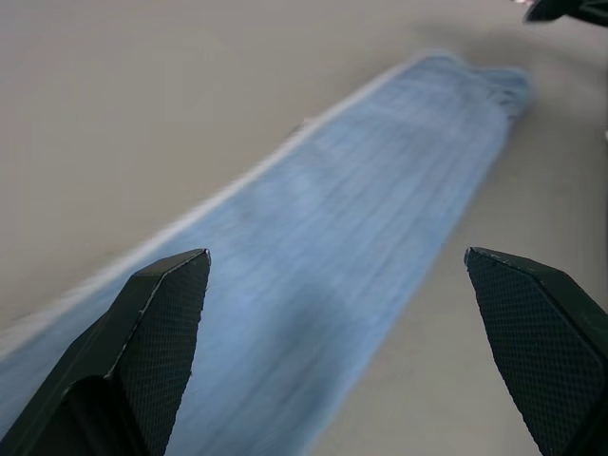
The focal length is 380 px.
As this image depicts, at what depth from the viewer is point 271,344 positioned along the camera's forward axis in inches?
5.98

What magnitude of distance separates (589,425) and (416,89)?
0.29 m

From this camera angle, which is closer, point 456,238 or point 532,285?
point 532,285

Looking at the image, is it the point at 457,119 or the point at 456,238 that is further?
the point at 457,119

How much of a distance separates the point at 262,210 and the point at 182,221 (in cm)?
4.1

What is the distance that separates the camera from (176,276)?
0.263 ft

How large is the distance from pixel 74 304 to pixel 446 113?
0.28 meters

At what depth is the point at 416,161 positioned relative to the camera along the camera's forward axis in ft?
0.79

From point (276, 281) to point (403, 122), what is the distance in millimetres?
166

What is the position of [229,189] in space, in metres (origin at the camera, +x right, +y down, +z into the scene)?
(-0.042, -0.022, 0.208)

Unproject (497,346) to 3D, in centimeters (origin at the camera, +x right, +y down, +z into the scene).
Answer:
(4.6, 2.8, 8.8)

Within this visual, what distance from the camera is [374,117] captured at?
0.27 m

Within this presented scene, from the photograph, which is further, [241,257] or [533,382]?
[241,257]

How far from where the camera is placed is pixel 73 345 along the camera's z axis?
0.06m

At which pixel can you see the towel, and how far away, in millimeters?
(360, 229), 197 millimeters

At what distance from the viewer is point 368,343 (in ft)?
0.53

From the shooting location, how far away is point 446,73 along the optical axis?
1.117ft

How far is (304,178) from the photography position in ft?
0.71
